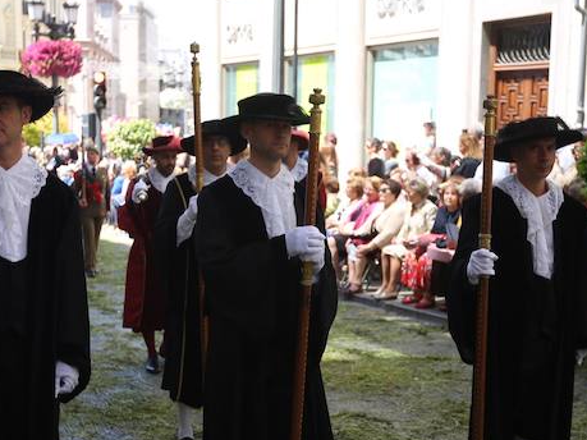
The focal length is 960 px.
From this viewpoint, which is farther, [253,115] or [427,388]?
[427,388]

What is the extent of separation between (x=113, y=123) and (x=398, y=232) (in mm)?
26324

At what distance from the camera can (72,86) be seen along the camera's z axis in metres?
70.7

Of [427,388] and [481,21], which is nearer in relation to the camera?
[427,388]

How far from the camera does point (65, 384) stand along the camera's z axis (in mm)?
3812

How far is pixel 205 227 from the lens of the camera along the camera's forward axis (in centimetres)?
412

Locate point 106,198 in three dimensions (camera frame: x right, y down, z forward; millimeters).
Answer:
(-4151, -466, 21224)

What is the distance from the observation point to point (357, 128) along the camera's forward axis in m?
19.5

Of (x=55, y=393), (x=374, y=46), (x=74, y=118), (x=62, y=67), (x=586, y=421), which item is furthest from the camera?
(x=74, y=118)

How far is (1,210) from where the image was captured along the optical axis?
377cm

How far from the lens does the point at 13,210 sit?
379 cm

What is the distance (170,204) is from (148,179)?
1.44 metres

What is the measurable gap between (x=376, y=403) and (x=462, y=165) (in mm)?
4961

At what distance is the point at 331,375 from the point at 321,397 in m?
3.71

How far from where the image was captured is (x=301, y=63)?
21.9 metres

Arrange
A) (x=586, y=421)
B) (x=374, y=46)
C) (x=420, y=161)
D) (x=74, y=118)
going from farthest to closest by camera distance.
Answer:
(x=74, y=118), (x=374, y=46), (x=420, y=161), (x=586, y=421)

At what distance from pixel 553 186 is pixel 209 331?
1.87m

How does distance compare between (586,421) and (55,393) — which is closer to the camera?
(55,393)

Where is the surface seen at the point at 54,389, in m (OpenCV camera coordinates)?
(-0.96, 0.68, 3.80)

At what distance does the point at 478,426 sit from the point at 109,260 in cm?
1209

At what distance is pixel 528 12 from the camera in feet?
48.9

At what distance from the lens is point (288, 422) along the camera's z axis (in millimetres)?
4129

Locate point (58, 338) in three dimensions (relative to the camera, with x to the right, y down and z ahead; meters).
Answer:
(-0.95, 0.48, 3.81)
